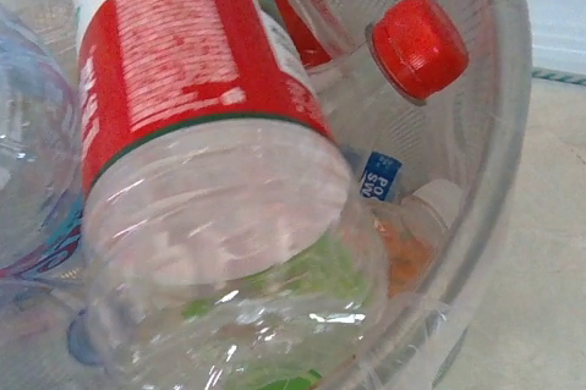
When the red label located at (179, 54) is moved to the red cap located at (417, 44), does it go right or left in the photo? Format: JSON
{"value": "right"}
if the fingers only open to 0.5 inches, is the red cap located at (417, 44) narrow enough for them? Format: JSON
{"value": false}
